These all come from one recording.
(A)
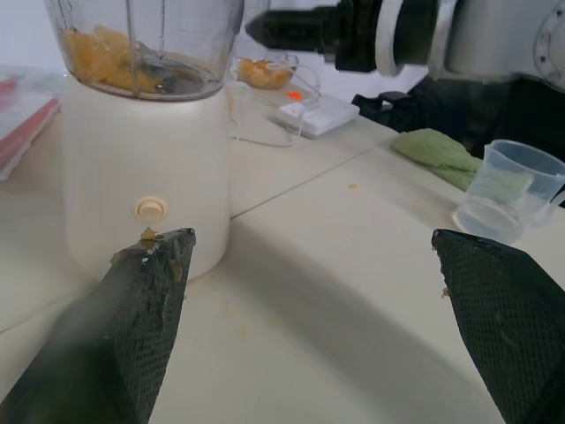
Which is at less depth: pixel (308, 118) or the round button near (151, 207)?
round button near (151, 207)
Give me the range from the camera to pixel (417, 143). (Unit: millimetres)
593
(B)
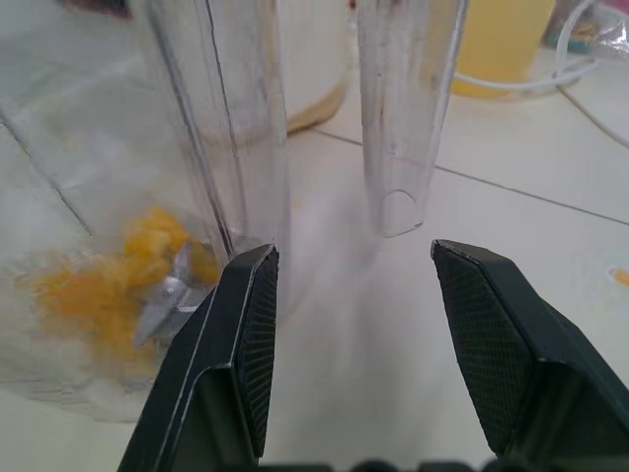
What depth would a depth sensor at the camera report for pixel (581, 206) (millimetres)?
241
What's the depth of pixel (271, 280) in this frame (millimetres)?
91
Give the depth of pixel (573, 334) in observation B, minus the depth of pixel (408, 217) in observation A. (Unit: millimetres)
-388
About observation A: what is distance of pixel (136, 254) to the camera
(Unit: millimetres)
73
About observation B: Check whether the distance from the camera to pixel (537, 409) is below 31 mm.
No
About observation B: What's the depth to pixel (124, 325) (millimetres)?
175
